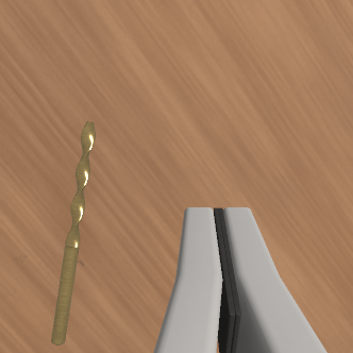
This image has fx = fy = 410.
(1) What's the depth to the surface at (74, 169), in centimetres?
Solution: About 11.3 centimeters from the camera.
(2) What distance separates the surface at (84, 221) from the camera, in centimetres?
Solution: I'd say 11.4 centimeters.
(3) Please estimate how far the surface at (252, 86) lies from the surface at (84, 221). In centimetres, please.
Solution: 6.1 centimeters
